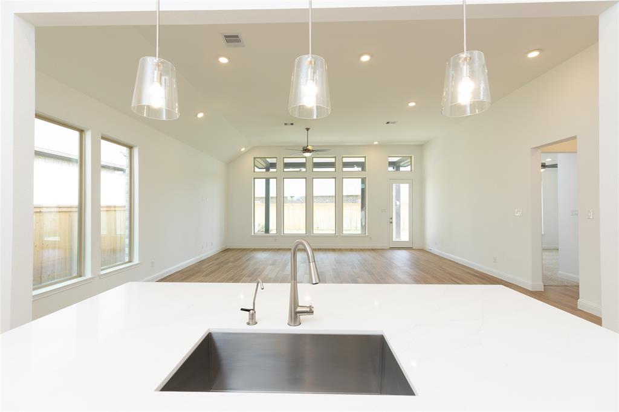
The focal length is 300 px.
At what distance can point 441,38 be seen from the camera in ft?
10.9

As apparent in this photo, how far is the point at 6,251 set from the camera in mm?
1669

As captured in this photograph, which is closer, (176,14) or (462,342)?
(462,342)

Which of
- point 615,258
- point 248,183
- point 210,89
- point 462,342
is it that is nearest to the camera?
point 462,342

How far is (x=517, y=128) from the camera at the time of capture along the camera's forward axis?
4676 mm

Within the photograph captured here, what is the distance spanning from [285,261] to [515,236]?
4498 mm

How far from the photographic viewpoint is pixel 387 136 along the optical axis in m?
7.99

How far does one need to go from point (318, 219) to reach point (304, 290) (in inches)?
302

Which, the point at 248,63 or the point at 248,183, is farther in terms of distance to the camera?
the point at 248,183

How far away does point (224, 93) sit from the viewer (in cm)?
484

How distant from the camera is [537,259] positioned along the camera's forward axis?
4.41 metres

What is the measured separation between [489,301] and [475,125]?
17.8 ft

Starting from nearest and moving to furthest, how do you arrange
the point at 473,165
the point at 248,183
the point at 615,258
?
the point at 615,258 → the point at 473,165 → the point at 248,183

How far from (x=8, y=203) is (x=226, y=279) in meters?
3.76

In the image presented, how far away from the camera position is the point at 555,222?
893 centimetres

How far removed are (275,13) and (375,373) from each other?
1930 millimetres

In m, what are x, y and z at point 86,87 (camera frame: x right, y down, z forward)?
(-2.59, -1.38, 3.51)

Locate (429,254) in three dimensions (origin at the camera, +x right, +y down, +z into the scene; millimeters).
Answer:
(3143, 1274, 7918)

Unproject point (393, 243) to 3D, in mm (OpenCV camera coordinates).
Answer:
(2543, 1121, 9117)

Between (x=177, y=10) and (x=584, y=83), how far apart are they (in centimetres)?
441

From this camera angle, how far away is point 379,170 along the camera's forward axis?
914 centimetres

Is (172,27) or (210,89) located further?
(210,89)

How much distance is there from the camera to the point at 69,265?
353 centimetres
